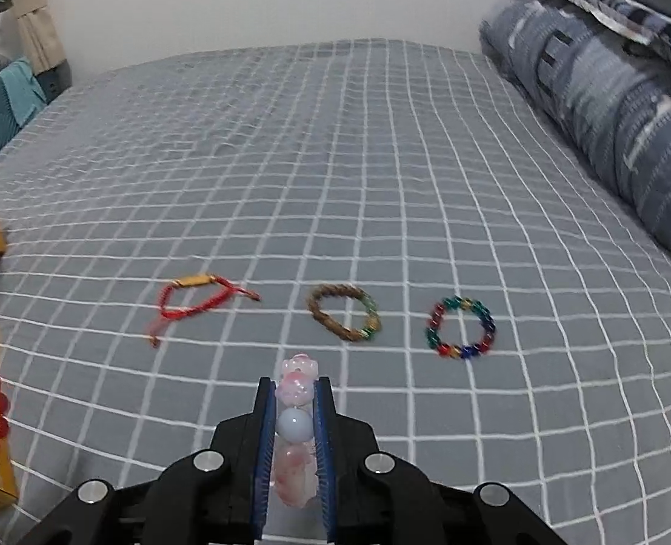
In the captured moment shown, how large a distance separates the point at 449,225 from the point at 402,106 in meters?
0.414

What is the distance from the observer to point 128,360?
0.271 meters

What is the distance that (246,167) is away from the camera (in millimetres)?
532

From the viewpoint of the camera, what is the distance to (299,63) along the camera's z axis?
875 millimetres

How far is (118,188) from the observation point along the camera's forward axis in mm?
509

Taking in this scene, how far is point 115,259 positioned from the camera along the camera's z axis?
375 mm

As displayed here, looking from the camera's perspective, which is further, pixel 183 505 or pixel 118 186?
pixel 118 186

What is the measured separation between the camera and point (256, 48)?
96.0 centimetres

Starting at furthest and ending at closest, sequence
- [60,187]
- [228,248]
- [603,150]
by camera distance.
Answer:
[60,187] > [603,150] > [228,248]

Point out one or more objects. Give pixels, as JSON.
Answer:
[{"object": "pink bracelet", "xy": [297, 438]}]

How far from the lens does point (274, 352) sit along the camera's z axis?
28.4 cm

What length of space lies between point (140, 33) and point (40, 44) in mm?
372

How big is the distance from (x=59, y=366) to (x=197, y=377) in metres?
0.143

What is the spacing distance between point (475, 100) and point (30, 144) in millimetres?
1130

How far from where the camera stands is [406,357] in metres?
0.281

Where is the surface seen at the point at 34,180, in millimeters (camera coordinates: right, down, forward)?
(-619, -209, 578)

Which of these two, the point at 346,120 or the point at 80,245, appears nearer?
the point at 80,245

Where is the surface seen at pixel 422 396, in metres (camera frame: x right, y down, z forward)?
(0.064, 0.088, 0.256)
